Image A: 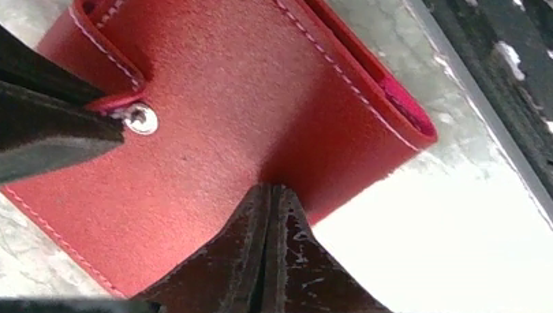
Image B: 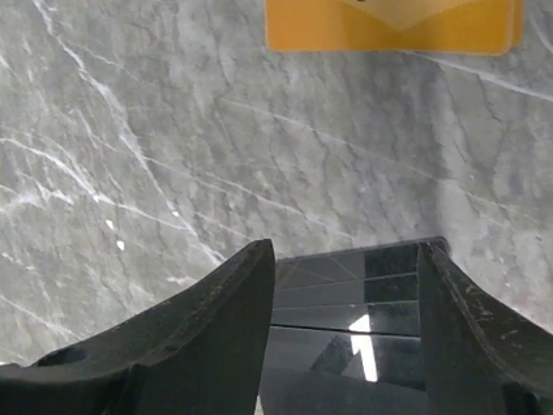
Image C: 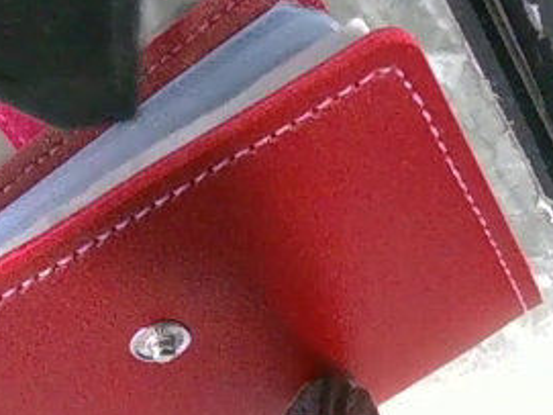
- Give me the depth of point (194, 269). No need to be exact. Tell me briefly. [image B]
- Somewhere near 26 cm.
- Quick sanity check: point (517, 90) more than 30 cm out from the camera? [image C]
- No
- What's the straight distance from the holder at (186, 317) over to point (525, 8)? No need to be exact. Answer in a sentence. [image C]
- It comes to 8 cm.
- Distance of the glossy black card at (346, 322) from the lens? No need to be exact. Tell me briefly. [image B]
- Close to 23 cm.
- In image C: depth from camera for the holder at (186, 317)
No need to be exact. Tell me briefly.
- About 13 cm.
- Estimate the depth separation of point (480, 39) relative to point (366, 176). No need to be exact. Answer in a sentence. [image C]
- That's about 4 cm.
